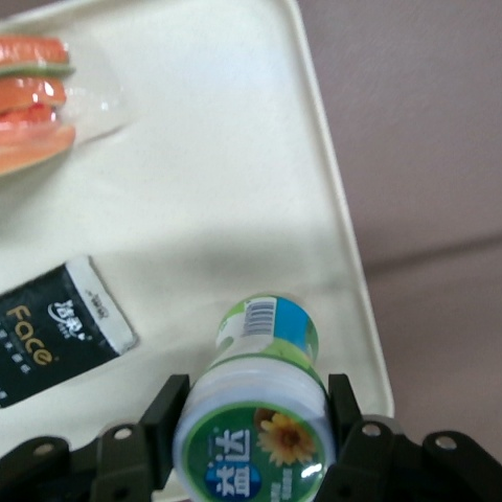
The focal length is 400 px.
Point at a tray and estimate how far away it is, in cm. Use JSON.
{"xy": [209, 204], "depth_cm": 21.1}
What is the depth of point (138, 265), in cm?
21.8
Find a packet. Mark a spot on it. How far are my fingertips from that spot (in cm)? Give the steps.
Where the fingertips would meet: at (261, 390), depth: about 15.5 cm
Packet: at (42, 334), depth: about 19.7 cm
Forward = object depth - fingertip depth = 19.7 - 15.5 = 4.2 cm
Right of the fingertips: about -11.1 cm
Down from the fingertips: about -1.3 cm
Straight-line distance = sqrt(forward^2 + right^2 + down^2) = sqrt(4.2^2 + (-11.1)^2 + (-1.3)^2) = 11.9 cm
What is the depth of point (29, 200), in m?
0.211
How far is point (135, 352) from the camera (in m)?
0.229
